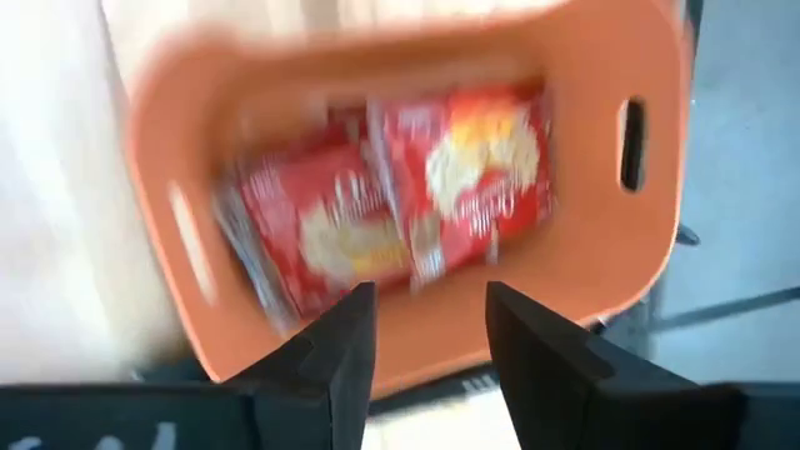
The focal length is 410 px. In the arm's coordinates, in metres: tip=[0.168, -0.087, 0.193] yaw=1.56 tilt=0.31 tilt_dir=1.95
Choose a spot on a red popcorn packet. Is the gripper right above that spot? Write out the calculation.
Red popcorn packet: at (459, 141)
Going straight down, the gripper lands at: (343, 200)
Gap right in the picture ≈ 0.077 m
Gap up in the picture ≈ 0.035 m
Picture right, in the arm's axes = (cos(yaw), sin(yaw)) = (cos(1.56), sin(1.56)) = (0.011, 1.000)
Picture up, in the arm's axes = (-sin(yaw), cos(yaw)) = (-1.000, 0.011)
Move = gap right × picture right + gap up × picture up = 0.077 × (0.011, 1.000) + 0.035 × (-1.000, 0.011) = (-0.034, 0.077) m
New position = tip + move = (0.168, -0.087) + (-0.034, 0.077) = (0.134, -0.010) m
Distance to move = √((-0.034)² + 0.077²) = 0.084 m
Lined up (within 0.02 m)? 0.084 ≥ 0.02, so no
